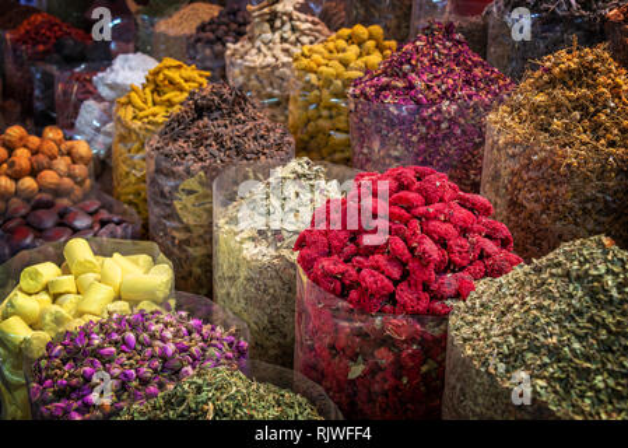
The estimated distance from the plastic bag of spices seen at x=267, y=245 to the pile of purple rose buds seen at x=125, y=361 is 0.35 meters.
